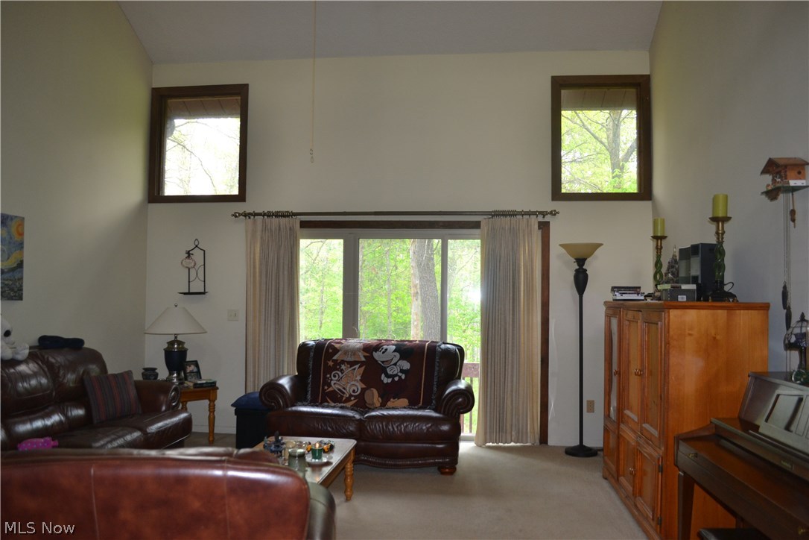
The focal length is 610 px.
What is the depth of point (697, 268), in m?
3.737
